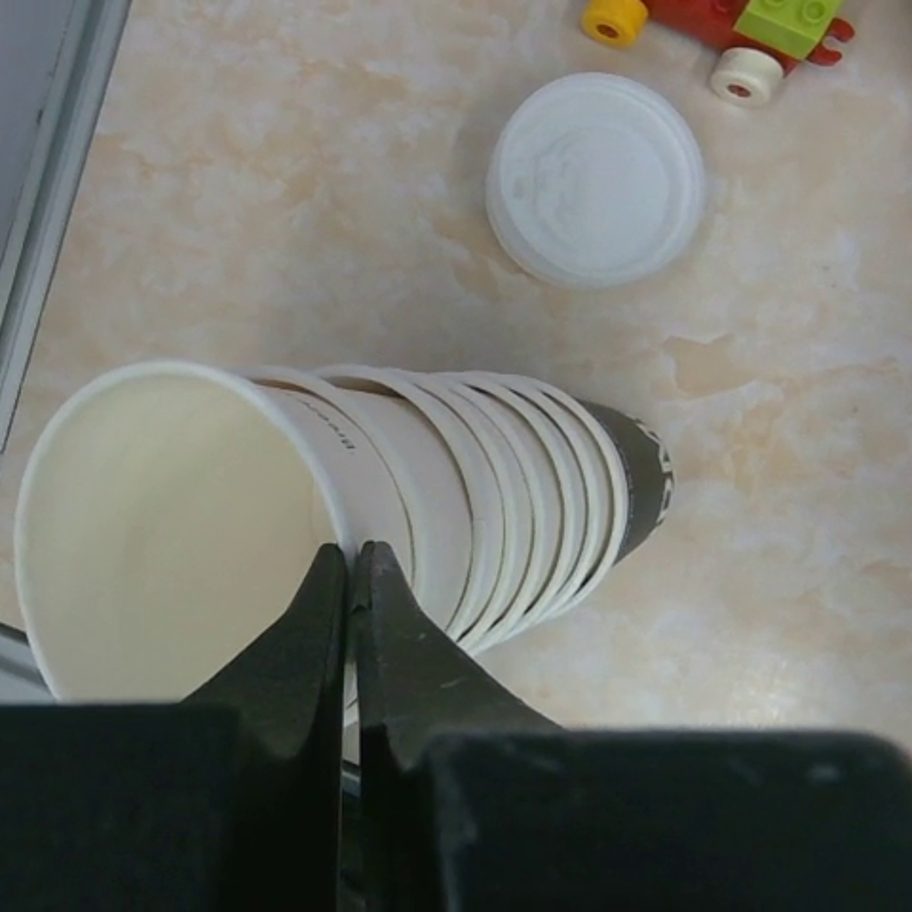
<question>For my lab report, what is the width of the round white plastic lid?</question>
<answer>9.3 centimetres, roughly.</answer>
